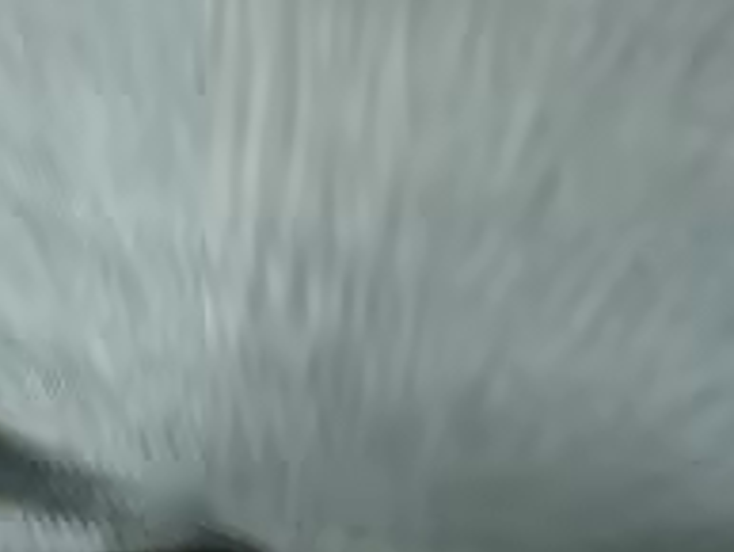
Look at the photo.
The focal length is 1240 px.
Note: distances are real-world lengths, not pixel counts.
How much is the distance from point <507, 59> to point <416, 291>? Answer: 1.9 centimeters
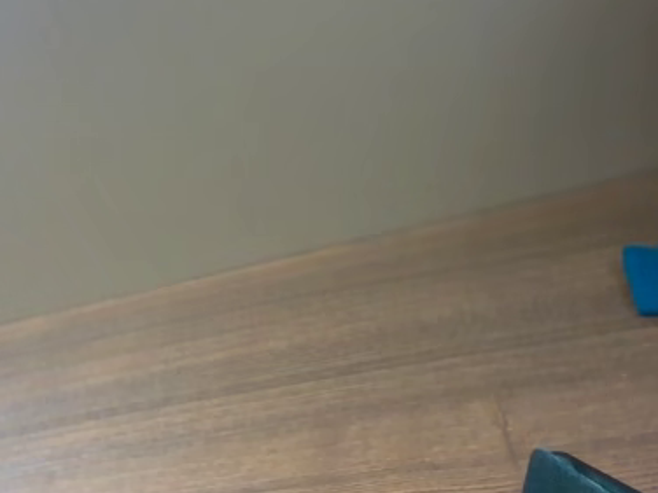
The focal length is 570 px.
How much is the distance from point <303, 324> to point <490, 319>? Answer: 15.4 centimeters
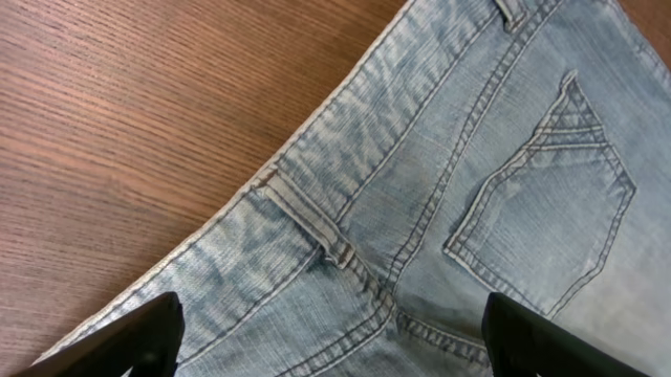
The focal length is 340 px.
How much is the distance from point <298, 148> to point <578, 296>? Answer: 23.0 centimeters
